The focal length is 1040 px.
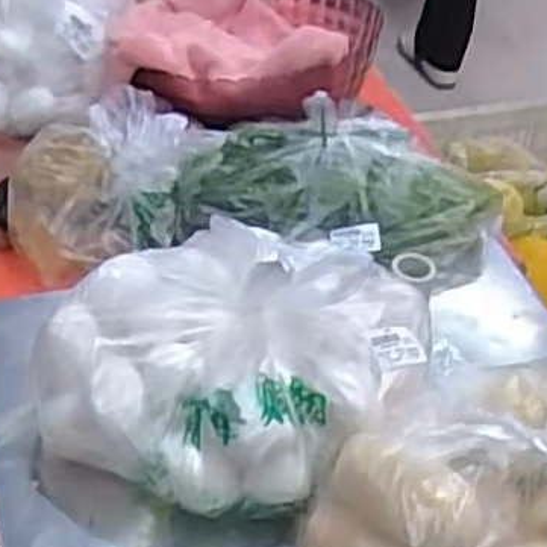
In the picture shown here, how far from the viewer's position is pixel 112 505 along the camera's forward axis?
2.287 ft

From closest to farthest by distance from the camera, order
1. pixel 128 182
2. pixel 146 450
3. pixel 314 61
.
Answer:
pixel 146 450
pixel 128 182
pixel 314 61

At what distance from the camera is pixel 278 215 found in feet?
2.968

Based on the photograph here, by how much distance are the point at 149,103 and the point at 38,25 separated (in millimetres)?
170

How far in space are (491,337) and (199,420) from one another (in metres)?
0.371

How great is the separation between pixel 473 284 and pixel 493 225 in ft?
0.182

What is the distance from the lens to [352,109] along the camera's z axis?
0.959 metres

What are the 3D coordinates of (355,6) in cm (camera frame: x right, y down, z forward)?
(8.5, -27.9, 112.1)

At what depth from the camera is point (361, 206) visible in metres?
0.908

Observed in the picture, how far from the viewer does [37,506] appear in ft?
2.174

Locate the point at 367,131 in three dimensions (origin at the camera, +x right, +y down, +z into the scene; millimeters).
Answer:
(85, -128, 958)

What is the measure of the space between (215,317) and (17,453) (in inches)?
6.77

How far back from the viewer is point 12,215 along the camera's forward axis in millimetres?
934

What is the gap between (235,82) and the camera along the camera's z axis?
38.95 inches

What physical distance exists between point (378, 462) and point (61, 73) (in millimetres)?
607

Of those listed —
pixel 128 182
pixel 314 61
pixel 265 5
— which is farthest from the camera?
pixel 265 5

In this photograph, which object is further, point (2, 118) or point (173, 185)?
point (2, 118)

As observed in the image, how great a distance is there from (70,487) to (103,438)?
6.0 cm

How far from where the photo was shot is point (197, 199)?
3.031 ft

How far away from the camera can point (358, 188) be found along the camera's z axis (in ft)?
2.998

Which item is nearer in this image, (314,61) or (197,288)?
(197,288)

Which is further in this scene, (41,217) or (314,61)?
(314,61)

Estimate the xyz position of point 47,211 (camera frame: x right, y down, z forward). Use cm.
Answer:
(-19.4, -5.3, 89.1)
